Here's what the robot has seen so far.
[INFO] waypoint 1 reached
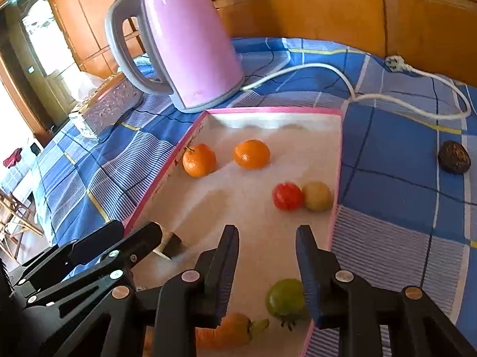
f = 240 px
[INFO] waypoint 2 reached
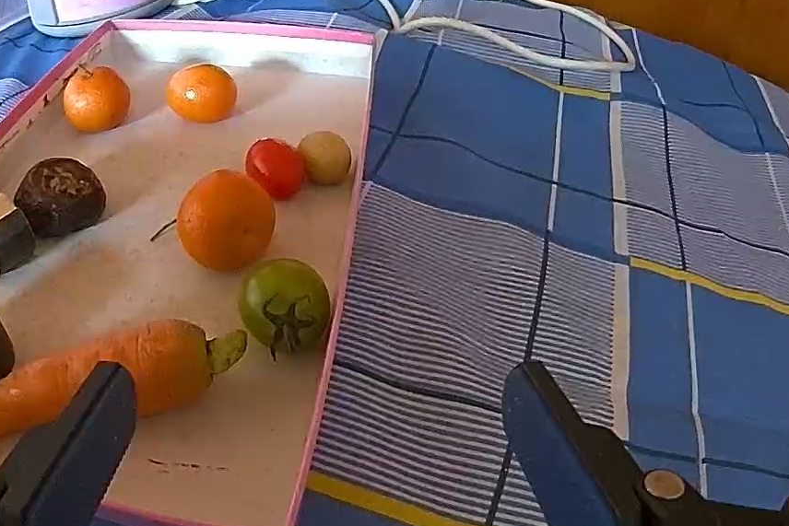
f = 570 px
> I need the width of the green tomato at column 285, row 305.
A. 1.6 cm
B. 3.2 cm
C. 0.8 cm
B
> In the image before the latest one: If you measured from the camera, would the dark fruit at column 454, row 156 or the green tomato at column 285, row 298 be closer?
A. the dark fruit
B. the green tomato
B
